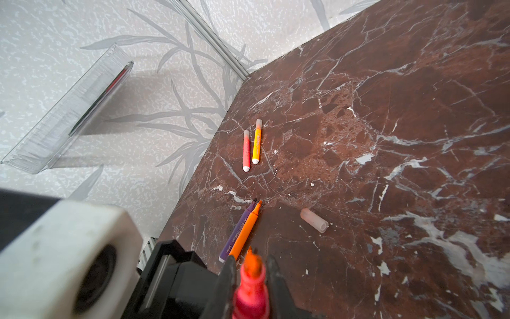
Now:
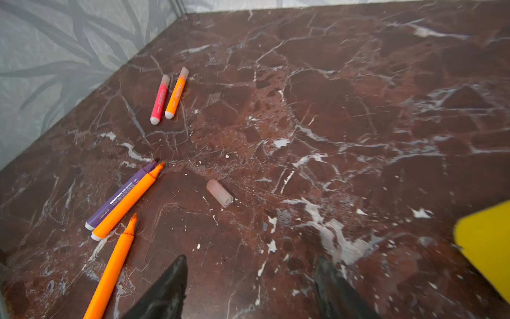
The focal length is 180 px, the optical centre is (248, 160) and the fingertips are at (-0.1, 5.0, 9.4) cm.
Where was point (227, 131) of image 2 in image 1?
[306, 161]
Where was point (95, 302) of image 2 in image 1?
out of view
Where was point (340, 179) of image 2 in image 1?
[454, 183]
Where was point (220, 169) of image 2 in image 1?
[309, 198]
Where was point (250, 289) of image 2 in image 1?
[370, 314]
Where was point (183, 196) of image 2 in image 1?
[282, 227]
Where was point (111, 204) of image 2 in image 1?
[232, 241]
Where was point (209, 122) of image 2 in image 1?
[288, 158]
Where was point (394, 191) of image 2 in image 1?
out of view
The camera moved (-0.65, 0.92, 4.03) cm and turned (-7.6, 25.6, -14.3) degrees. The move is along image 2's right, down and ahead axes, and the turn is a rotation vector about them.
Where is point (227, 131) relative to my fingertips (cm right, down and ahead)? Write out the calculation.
Match in image 1: (306, 161)
Lens distortion: small, but non-square pixels can throw off triangulation
Depth by eye ≈ 28.4 cm
Right of the camera ≈ -3.3 cm
Down from the camera ≈ -4.4 cm
Offset = (right, down, depth) − fingertips = (-3.3, -4.4, 28.4) − (-0.1, 5.0, 9.4) = (-3.2, -9.4, 19.0) cm
Between the fingers? no
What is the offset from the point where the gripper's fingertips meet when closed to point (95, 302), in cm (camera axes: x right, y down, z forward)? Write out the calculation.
Match in image 1: out of view, so can't triangulate
Depth by eye ≈ 18.7 cm
Right of the camera ≈ -16.0 cm
Down from the camera ≈ 13.9 cm
Offset = (right, down, depth) − fingertips = (-16.0, 13.9, 18.7) − (-0.1, 5.0, 9.4) = (-15.9, 8.9, 9.3) cm
Between the fingers? no
